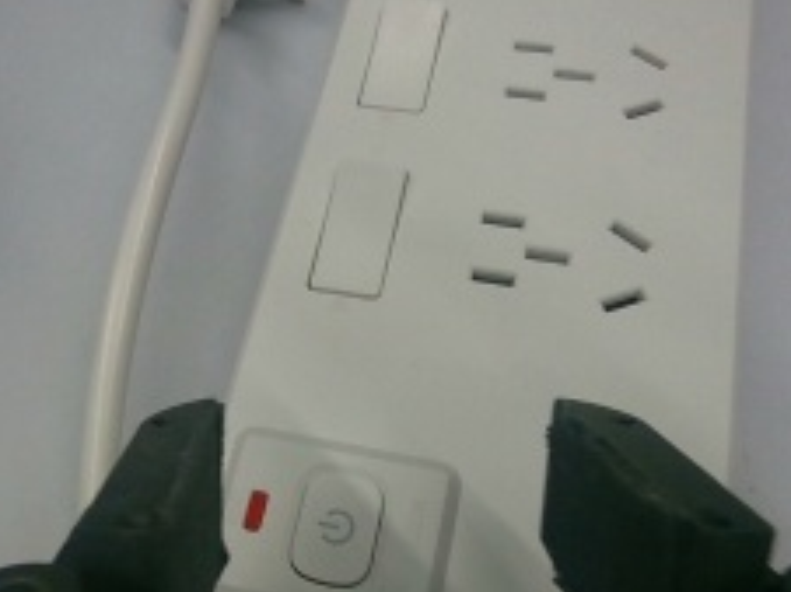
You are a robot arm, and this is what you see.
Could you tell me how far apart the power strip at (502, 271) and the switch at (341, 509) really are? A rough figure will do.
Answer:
The 3D distance between the power strip at (502, 271) and the switch at (341, 509) comes to 5 cm.
